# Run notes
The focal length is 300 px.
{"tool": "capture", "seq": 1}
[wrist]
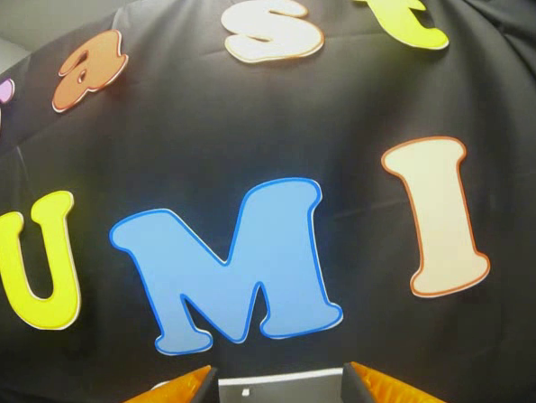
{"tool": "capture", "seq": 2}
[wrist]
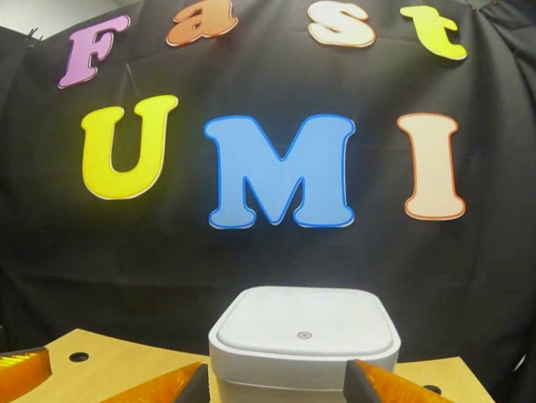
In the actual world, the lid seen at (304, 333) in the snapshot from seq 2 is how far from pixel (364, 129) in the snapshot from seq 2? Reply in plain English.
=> The direct distance between the lid seen at (304, 333) in the snapshot from seq 2 and pixel (364, 129) in the snapshot from seq 2 works out to 21.7 inches.
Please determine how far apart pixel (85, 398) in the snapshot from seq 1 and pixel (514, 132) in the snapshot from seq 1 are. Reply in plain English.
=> The distance separating pixel (85, 398) in the snapshot from seq 1 and pixel (514, 132) in the snapshot from seq 1 is roughly 45.0 inches.
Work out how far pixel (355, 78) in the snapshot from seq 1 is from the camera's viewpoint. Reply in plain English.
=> The camera is separated from pixel (355, 78) in the snapshot from seq 1 by 18.3 inches.
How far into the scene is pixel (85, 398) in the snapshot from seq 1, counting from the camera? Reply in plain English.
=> The depth of pixel (85, 398) in the snapshot from seq 1 is 15.7 inches.
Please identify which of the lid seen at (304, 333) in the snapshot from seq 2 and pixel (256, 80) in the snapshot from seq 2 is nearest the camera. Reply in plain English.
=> From the camera's viewpoint, the closer of the lid seen at (304, 333) in the snapshot from seq 2 and pixel (256, 80) in the snapshot from seq 2 is the lid seen at (304, 333) in the snapshot from seq 2.
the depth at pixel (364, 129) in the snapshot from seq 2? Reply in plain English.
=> From the lens, pixel (364, 129) in the snapshot from seq 2 is about 25.3 inches away.
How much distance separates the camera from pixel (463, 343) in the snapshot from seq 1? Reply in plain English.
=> The estimated depth of pixel (463, 343) in the snapshot from seq 1 from the camera is 15.3 inches.
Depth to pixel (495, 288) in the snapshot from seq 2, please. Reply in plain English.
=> Pixel (495, 288) in the snapshot from seq 2 has a depth from the camera of 22.1 inches.
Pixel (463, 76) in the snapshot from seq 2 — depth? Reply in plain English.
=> From the look of it, pixel (463, 76) in the snapshot from seq 2 is 24.8 inches from the camera.
